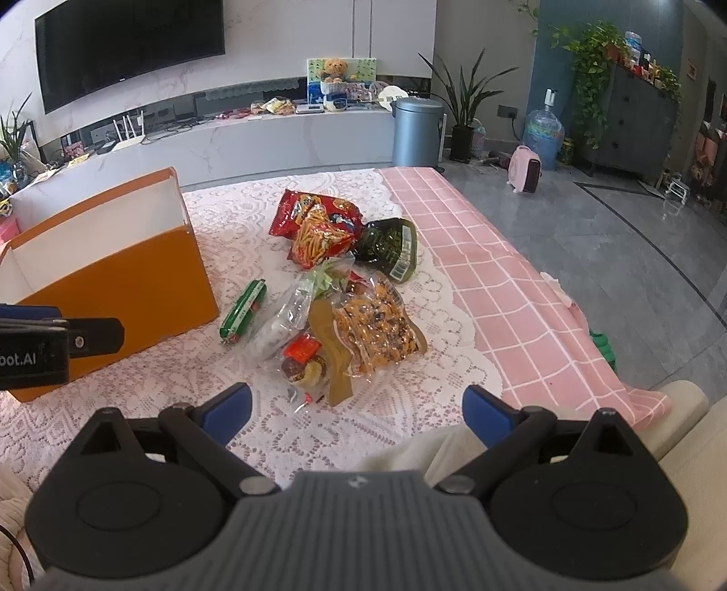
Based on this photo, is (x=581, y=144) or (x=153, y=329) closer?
(x=153, y=329)

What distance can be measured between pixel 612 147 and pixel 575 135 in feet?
1.05

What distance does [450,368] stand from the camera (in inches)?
11.95

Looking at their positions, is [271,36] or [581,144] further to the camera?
[581,144]

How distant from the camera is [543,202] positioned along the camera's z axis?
151.9 cm

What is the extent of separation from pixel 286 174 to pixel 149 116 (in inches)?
35.87

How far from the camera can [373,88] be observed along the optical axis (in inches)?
62.80

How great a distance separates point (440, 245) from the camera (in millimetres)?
448

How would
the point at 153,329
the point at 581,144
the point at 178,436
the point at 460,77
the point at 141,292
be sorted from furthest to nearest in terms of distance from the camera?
the point at 581,144 → the point at 460,77 → the point at 153,329 → the point at 141,292 → the point at 178,436

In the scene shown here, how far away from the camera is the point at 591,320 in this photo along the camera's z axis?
0.92 metres

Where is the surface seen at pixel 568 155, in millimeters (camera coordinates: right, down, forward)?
(1611, -1158, 2057)

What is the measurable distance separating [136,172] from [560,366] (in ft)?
6.42

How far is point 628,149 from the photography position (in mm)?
1855

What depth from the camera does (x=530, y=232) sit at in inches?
50.54

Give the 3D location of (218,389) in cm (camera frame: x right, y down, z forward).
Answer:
(-12.5, 7.4, 28.0)

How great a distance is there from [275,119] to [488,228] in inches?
55.69

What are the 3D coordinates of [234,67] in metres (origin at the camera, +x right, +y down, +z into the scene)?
(-0.665, -1.285, 1.406)

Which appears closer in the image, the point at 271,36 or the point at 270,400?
the point at 270,400

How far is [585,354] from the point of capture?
30.6 cm

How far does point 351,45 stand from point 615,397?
6.441 ft

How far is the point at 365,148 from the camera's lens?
1.67 m

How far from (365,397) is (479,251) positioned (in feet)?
0.88

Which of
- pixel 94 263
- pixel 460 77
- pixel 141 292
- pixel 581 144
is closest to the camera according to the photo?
pixel 94 263
